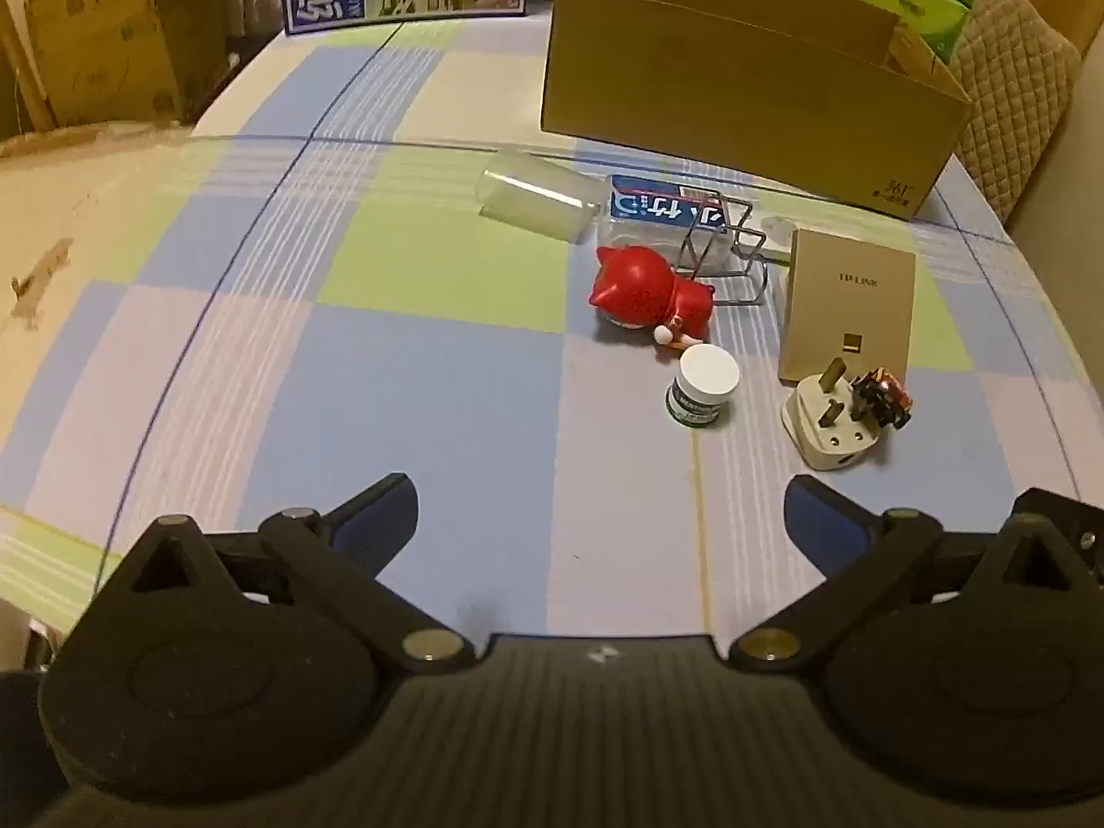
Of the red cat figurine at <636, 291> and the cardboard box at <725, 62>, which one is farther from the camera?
cardboard box
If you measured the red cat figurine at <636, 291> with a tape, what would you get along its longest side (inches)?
2.5
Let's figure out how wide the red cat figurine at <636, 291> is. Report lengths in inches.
1.6
